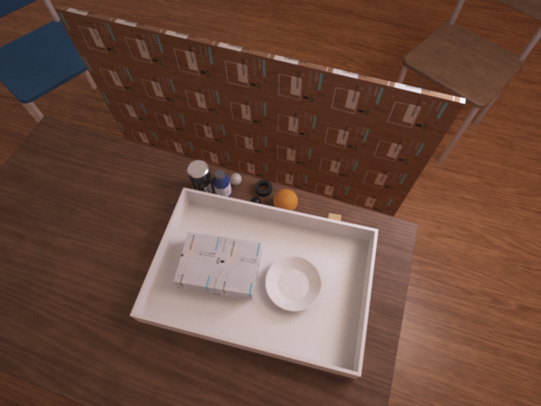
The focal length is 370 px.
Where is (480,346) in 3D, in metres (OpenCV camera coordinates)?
(0.891, 0.610, 1.577)

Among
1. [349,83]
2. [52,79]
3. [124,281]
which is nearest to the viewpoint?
[124,281]

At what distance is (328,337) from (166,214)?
0.617 m

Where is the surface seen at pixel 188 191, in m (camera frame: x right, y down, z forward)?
(-0.254, -0.035, 1.151)

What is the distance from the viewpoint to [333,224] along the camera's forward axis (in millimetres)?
1102

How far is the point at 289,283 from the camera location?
107.2cm

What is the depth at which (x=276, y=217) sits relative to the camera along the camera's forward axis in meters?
1.155

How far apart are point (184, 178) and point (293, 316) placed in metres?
0.577

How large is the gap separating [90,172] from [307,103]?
30.88 inches

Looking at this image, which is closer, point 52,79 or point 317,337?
point 317,337

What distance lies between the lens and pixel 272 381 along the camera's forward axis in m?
0.956

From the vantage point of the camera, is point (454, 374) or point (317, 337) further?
point (454, 374)

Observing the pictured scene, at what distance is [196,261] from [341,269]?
42.1 centimetres

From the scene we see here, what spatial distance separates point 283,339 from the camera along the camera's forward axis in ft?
3.288

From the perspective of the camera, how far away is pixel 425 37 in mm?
2540

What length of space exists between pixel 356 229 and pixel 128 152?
827mm

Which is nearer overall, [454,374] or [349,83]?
[349,83]

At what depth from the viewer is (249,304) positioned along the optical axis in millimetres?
1047

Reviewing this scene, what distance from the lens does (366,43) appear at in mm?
2513

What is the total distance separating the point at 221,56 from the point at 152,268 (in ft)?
2.389

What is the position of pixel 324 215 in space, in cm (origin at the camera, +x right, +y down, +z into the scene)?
(17.4, 4.0, 118.6)

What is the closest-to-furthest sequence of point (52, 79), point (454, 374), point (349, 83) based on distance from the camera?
point (349, 83), point (454, 374), point (52, 79)

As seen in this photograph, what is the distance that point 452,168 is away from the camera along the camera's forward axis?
79.49 inches
